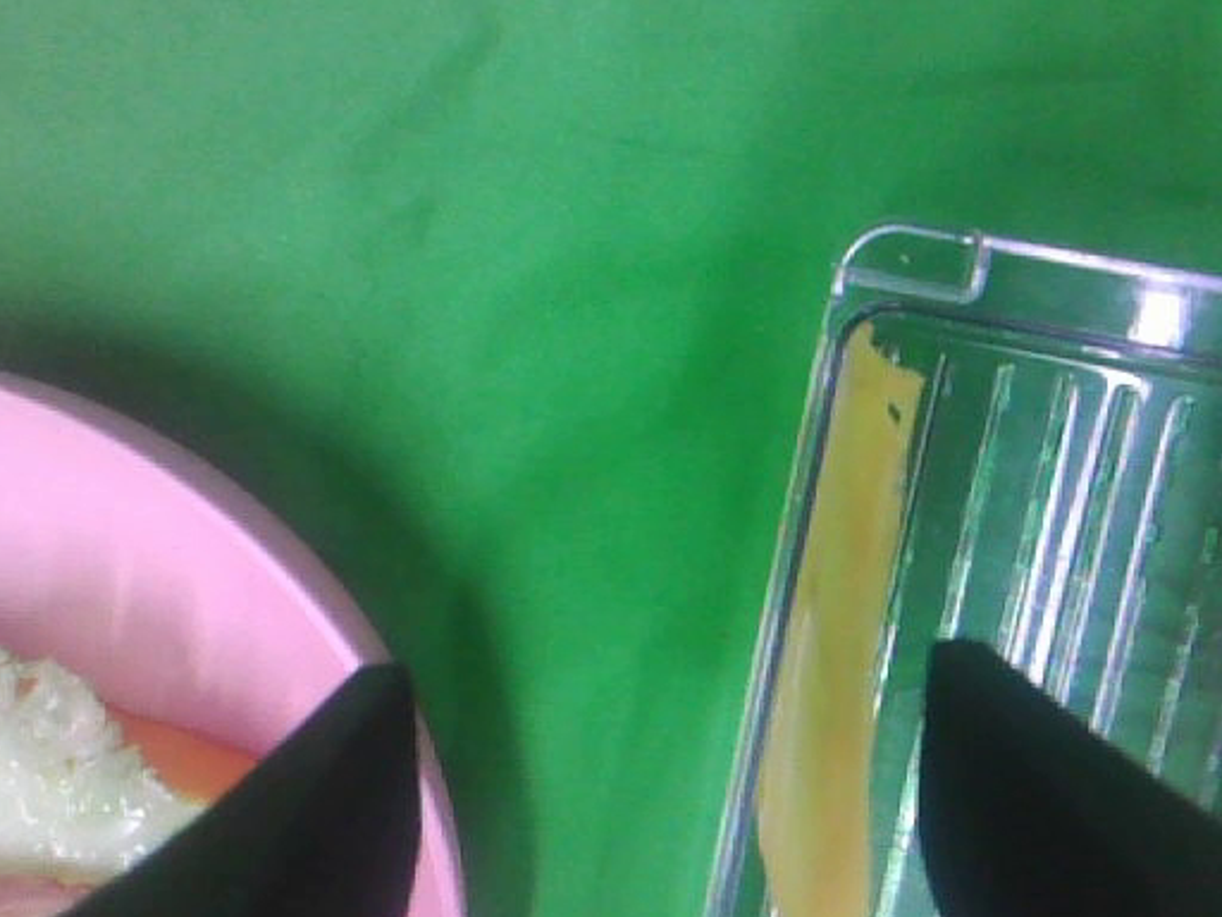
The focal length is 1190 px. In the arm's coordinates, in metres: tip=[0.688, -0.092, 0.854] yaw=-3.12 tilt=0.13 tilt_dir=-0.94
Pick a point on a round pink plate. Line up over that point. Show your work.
Round pink plate: at (53, 531)
Spot straight below the gripper: (680, 443)
Gap right in the picture ≈ -0.119 m
Gap up in the picture ≈ -0.017 m
Picture right, in the arm's axes = (cos(yaw), sin(yaw)) = (cos(-3.12), sin(-3.12)) = (-1.000, -0.022)
Picture up, in the arm's axes = (-sin(yaw), cos(yaw)) = (0.022, -1.000)
Move = gap right × picture right + gap up × picture up = -0.119 × (-1.000, -0.022) + (-0.017) × (0.022, -1.000) = (0.119, 0.020) m
Goal = tip + move = (0.688, -0.092) + (0.119, 0.020) = (0.807, -0.072) m
Length of the move = √(0.119² + 0.020²) = 0.121 m
Already lined up (within 0.02 m)? 0.121 ≥ 0.02, so no
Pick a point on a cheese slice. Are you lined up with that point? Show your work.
Cheese slice: at (817, 760)
Spot straight below the gripper: (680, 443)
Gap right in the picture ≈ 0.020 m
Gap up in the picture ≈ -0.018 m
Picture right, in the arm's axes = (cos(yaw), sin(yaw)) = (cos(-3.12), sin(-3.12)) = (-1.000, -0.022)
Picture up, in the arm's axes = (-sin(yaw), cos(yaw)) = (0.022, -1.000)
Move = gap right × picture right + gap up × picture up = 0.020 × (-1.000, -0.022) + (-0.018) × (0.022, -1.000) = (-0.020, 0.018) m
Goal = tip + move = (0.688, -0.092) + (-0.020, 0.018) = (0.668, -0.074) m
Length of the move = √((-0.020)² + 0.018²) = 0.027 m
Lined up (within 0.02 m)? 0.027 ≥ 0.02, so no
